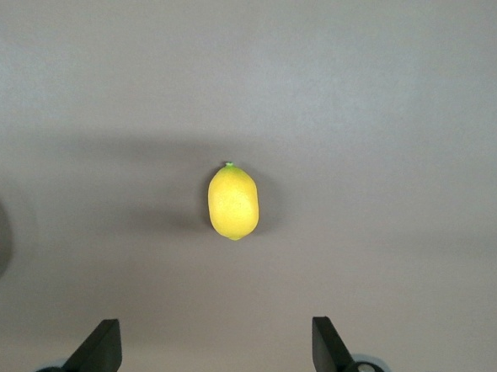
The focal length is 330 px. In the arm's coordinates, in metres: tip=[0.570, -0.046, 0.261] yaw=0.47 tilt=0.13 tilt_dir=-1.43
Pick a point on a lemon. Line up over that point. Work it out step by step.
Lemon: pixel (233, 205)
Spot straight below the gripper: (234, 213)
Error right in the image ≈ -0.001 m
Error up in the image ≈ 0.009 m
Image right, in the arm's axes = (cos(yaw), sin(yaw)) = (cos(0.47), sin(0.47)) = (0.892, 0.453)
Image up, in the arm's axes = (-sin(yaw), cos(yaw)) = (-0.453, 0.892)
Move = error right * image right + error up * image up = -0.001 * (0.892, 0.453) + 0.009 * (-0.453, 0.892) = (-0.005, 0.008) m
Goal = tip + move = (0.570, -0.046) + (-0.005, 0.008) = (0.565, -0.038) m
Distance to move = sqrt((-0.005)^2 + 0.008^2) = 0.009 m
Already lined up (within 0.02 m)? 0.009 < 0.02, so yes
